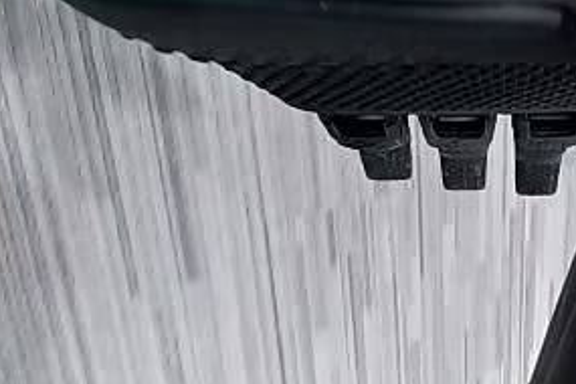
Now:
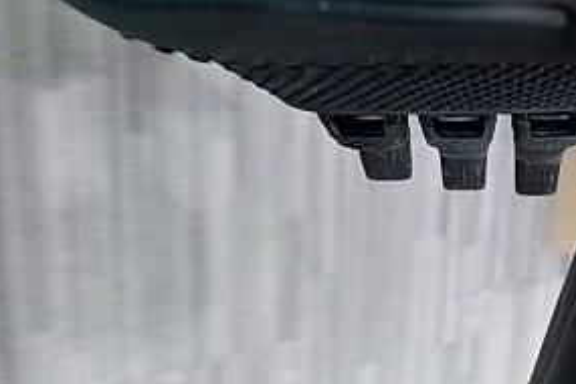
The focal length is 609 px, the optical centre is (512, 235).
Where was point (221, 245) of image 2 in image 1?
hidden
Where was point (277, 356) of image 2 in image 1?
[382, 216]
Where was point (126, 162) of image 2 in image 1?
hidden
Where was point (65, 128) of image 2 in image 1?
hidden
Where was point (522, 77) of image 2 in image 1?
on the gripper
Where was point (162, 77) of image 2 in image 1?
out of view
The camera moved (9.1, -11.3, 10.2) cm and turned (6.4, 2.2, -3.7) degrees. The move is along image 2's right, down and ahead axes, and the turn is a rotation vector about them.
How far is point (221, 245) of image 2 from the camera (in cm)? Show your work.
Same point in image 1: hidden, so can't triangulate
Estimated depth ≈ 79.0 cm
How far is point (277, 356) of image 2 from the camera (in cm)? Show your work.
Same point in image 1: (382, 216)
Lens distortion: small
Without the rotation = (382, 216) rotated by (-6.4, -2.2, 3.7) degrees = (356, 275)
Shift in y = 275 - 356 = -81 px
Pixels from centre = 275 - 235 = 40 px
Depth = (focal length * move down - pixels from centre * move ahead) / shift = (609 * (-11.3) - 40 * 10.2) / (-81) = (-6881.7 - 408) / (-81) = -7289.7 / (-81) = 90.0 cm
